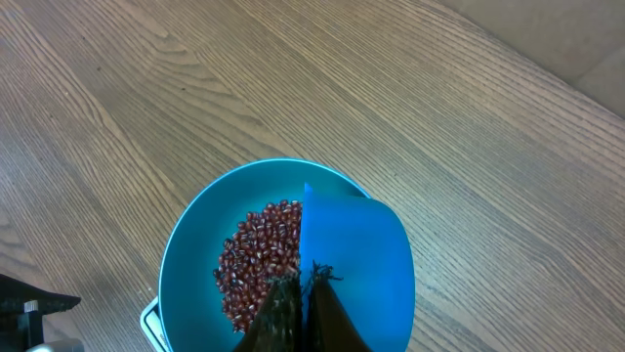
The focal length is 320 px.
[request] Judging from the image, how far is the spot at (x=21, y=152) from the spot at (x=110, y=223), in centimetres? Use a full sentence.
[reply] The actual distance between the spot at (x=21, y=152) and the spot at (x=110, y=223) is close to 15.9 centimetres.
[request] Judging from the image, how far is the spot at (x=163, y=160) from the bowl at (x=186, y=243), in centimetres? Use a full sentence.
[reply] The actual distance between the spot at (x=163, y=160) and the bowl at (x=186, y=243) is close to 15.5 centimetres.
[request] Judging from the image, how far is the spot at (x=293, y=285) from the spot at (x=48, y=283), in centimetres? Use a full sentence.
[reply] The actual distance between the spot at (x=293, y=285) and the spot at (x=48, y=283) is close to 38.1 centimetres.
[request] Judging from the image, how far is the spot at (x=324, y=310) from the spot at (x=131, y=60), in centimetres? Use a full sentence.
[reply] The actual distance between the spot at (x=324, y=310) and the spot at (x=131, y=60) is close to 44.1 centimetres.
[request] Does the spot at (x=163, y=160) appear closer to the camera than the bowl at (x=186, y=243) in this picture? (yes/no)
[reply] No
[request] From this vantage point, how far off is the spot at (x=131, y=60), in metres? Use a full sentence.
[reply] From the lens, the spot at (x=131, y=60) is about 0.401 metres away.
